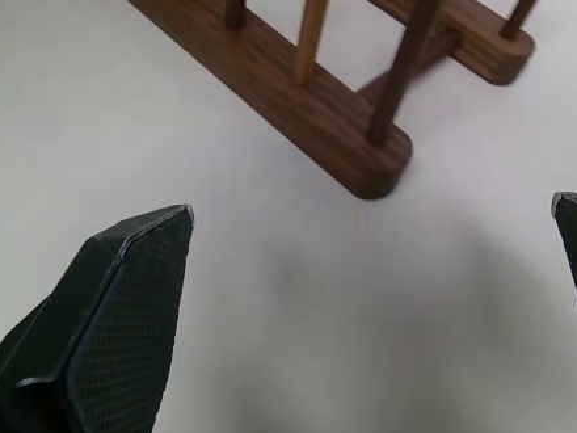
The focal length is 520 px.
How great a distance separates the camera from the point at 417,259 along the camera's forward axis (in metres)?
0.17

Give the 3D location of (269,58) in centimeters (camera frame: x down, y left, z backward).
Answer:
(-6.1, 0.7, -19.6)

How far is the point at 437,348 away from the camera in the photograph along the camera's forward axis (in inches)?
6.01

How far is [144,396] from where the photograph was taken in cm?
7.8

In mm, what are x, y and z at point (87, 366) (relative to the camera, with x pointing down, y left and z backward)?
(18, 24, -64)

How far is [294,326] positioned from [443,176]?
86 mm

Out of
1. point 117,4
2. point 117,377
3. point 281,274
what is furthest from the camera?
point 117,4

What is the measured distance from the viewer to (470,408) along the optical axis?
0.14m

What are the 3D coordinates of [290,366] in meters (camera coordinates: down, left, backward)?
(0.041, -0.001, -0.145)

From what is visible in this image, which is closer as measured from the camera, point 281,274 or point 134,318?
point 134,318

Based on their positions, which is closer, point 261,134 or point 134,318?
point 134,318

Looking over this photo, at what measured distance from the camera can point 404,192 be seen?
0.19m

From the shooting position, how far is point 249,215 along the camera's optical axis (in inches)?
6.96

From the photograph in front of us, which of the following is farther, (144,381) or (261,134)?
(261,134)

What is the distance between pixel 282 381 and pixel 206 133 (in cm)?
9.9

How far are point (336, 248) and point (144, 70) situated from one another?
110 mm

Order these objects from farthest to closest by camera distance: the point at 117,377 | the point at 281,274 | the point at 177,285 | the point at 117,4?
the point at 117,4, the point at 281,274, the point at 177,285, the point at 117,377

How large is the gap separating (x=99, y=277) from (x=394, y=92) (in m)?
0.11

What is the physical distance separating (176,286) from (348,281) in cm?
7.9

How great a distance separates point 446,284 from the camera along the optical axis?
16.6 cm

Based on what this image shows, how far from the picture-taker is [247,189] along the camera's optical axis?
0.18 meters

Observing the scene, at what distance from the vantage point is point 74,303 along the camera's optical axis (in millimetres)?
67

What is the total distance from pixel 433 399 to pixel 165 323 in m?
0.09
